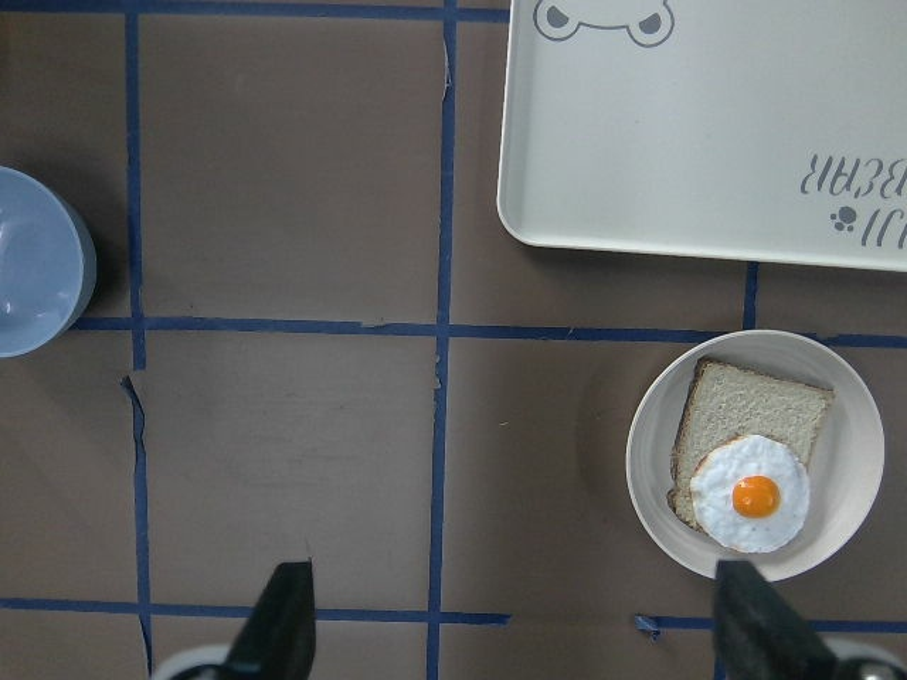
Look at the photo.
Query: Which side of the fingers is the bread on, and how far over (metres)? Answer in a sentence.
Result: The left/right gap between the gripper fingers and the bread measures 0.194 m right.
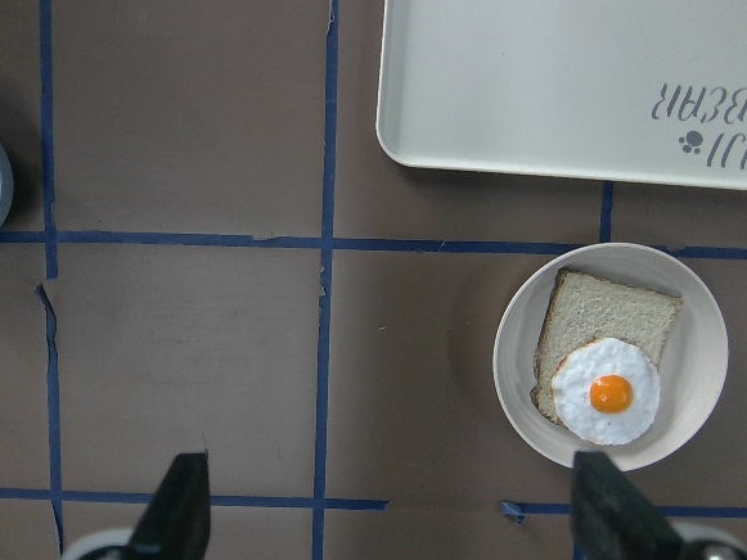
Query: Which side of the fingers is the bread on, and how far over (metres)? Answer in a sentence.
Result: The left/right gap between the gripper fingers and the bread measures 0.196 m right.
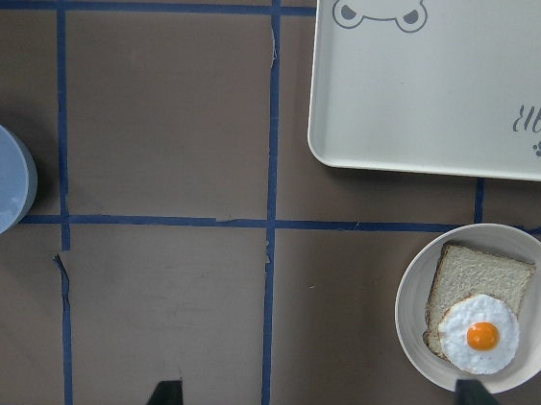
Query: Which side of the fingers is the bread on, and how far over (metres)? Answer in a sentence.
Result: The left/right gap between the gripper fingers and the bread measures 0.197 m right.
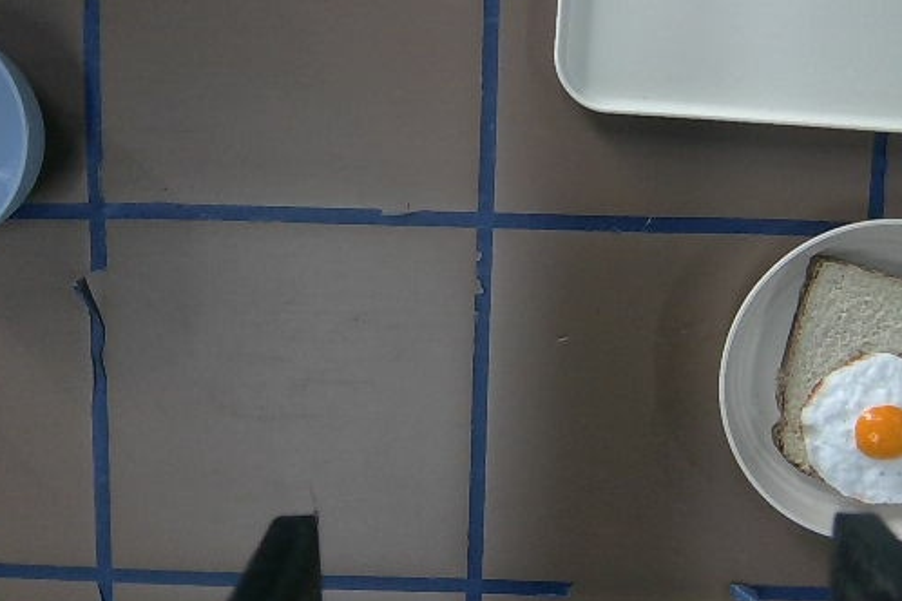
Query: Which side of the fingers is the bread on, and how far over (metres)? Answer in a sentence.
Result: The left/right gap between the gripper fingers and the bread measures 0.197 m right.
